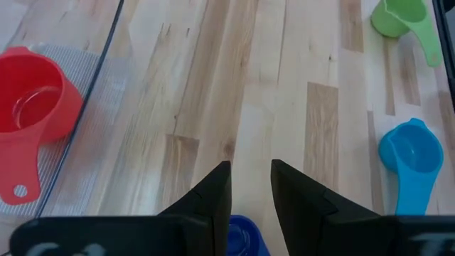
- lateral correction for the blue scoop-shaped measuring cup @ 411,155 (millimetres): right: 233
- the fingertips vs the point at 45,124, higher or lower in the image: lower
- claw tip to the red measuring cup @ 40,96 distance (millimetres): 287
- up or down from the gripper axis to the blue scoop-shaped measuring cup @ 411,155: down
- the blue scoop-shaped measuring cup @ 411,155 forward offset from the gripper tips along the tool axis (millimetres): 180
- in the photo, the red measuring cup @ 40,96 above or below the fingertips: above
